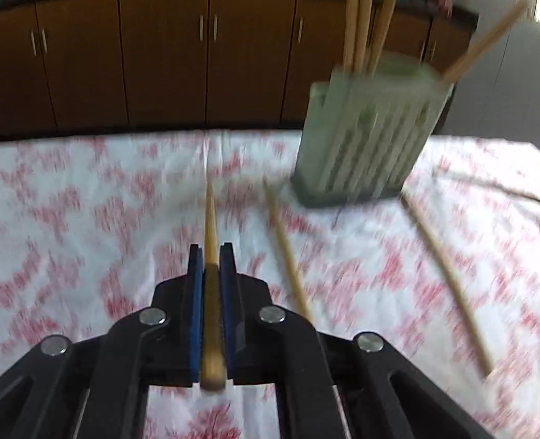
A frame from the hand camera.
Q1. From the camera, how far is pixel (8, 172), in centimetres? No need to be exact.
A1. 28 cm

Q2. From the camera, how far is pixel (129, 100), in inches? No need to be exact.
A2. 51 in

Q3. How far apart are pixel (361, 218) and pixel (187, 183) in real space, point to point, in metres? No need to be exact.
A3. 0.19 m

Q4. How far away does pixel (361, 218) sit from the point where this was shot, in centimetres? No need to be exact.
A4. 33 cm

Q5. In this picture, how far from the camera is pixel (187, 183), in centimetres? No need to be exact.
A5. 32 cm

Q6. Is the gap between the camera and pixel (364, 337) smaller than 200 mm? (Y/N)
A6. Y

